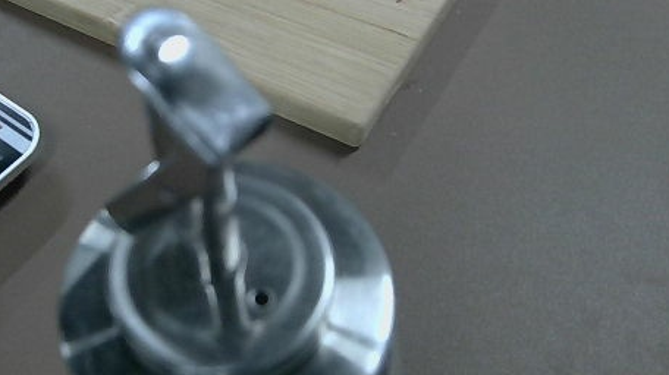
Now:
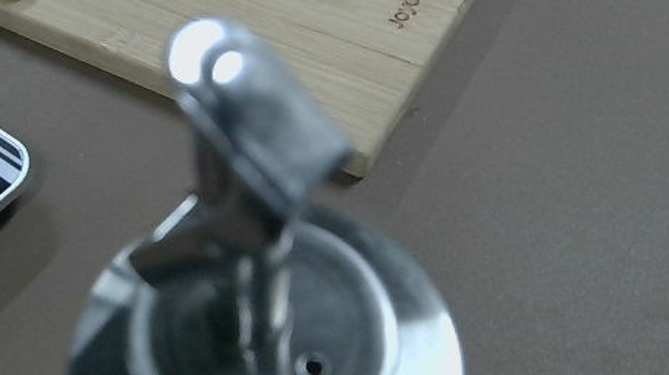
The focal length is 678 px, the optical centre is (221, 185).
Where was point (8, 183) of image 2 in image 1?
[19, 153]
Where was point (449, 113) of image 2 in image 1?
[444, 85]
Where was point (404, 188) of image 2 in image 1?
[398, 157]
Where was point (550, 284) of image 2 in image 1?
[535, 249]
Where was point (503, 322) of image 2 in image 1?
[488, 285]
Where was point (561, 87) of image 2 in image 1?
[555, 59]
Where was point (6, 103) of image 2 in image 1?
[18, 77]
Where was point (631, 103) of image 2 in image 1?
[623, 74]
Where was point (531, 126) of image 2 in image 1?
[524, 98]
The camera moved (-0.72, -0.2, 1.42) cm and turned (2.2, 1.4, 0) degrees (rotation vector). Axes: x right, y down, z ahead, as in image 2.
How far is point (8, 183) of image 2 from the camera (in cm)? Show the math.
Match in image 1: (19, 153)
Lens distortion: small
Corrected for the turn = (19, 153) rotated by (-2.2, -1.4, 0) degrees = (1, 179)
Parallax in x = 1 - 8 = -7 px, too small to triangulate
Depth by eye ≈ 28.9 cm
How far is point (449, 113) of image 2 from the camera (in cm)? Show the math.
Match in image 1: (444, 85)
Lens distortion: small
Corrected for the turn = (444, 85) rotated by (-2.2, -1.4, 0) degrees = (425, 112)
Parallax in x = 425 - 449 = -24 px
Pixels from centre = 425 - 221 = 204 px
Depth = (focal length · move right - pixels from centre · move ahead) / parallax = (678 · (-0.72) - 204 · 1.42) / (-24) = (-488.16 - 289.68) / (-24) = -777.84 / (-24) = 32.4 cm
